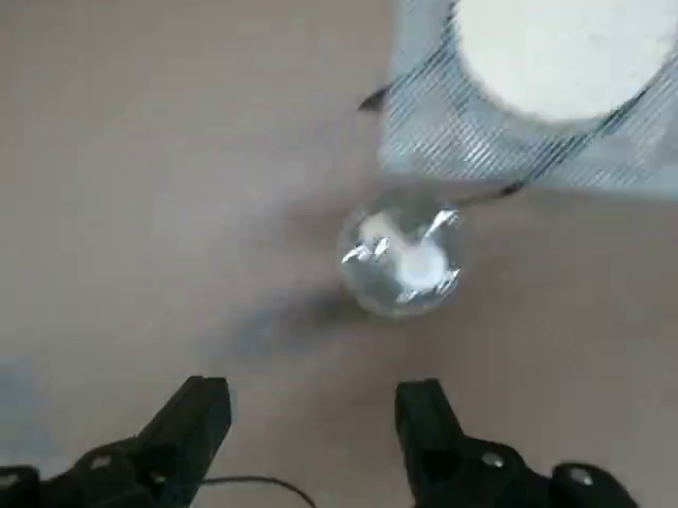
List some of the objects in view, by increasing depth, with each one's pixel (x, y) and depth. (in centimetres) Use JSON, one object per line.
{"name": "white round disc", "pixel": [553, 60], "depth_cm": 15.1}
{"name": "clear textured plastic sheet", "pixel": [439, 123], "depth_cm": 16.4}
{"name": "clear glass ball", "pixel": [399, 253], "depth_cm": 28.7}

